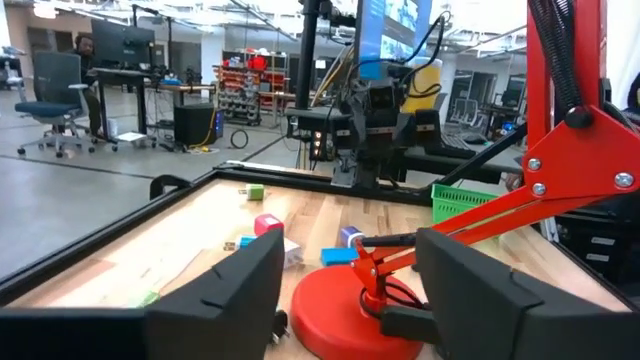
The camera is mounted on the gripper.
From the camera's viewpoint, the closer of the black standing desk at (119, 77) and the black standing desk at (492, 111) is the black standing desk at (119, 77).
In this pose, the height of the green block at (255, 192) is 0.9in.
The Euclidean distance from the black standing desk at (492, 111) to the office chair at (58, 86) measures 202.0in.
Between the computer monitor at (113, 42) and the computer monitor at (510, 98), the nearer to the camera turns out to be the computer monitor at (113, 42).
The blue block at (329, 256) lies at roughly 17.9in from the camera.
